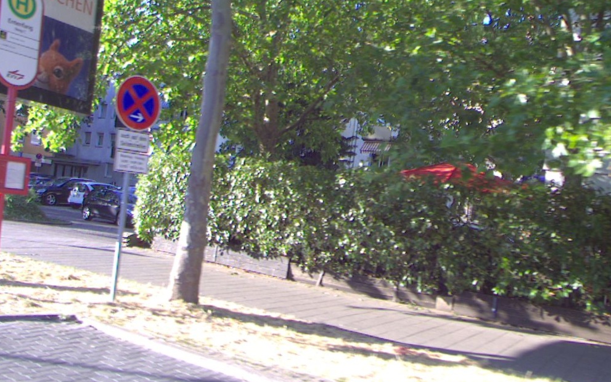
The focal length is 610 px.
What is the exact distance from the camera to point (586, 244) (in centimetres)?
976

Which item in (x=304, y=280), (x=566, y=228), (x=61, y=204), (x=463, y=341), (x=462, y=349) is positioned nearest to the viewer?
(x=462, y=349)

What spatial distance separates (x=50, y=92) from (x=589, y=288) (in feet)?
29.4

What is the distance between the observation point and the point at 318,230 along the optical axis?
11.9 meters

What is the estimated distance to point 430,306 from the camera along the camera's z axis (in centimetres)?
1110

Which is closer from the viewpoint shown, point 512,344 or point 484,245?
point 512,344

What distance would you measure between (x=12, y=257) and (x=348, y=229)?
237 inches

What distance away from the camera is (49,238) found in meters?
16.0

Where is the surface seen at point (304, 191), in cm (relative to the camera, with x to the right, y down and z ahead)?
(-1, 2, 1264)

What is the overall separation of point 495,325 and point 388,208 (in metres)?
2.70

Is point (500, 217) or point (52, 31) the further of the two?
point (500, 217)

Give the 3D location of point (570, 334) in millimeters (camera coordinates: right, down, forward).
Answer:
(4370, 2273, 9757)

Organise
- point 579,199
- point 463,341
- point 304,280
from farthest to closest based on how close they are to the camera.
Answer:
point 304,280 > point 579,199 > point 463,341

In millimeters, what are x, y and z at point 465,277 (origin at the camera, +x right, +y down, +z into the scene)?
(2908, 1518, 10873)

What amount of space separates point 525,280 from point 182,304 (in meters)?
5.93

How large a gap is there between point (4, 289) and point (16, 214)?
14.7m

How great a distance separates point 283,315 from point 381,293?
3.30 meters

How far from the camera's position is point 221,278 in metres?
12.0

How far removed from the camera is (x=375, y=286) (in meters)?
11.7

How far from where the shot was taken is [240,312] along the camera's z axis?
8.07 meters

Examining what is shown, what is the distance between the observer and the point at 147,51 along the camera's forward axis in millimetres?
10847

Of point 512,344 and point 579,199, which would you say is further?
point 579,199

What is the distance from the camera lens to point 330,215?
11.6 metres
